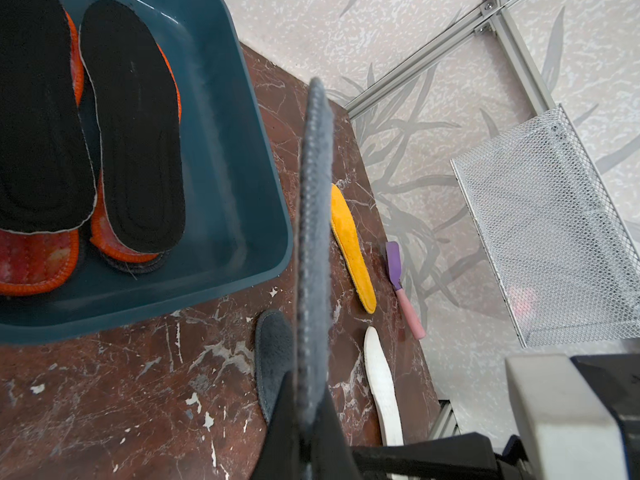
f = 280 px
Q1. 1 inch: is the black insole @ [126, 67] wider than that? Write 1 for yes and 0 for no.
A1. 1

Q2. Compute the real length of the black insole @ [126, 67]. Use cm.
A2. 23.1

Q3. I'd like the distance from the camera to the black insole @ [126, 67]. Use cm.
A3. 25.6

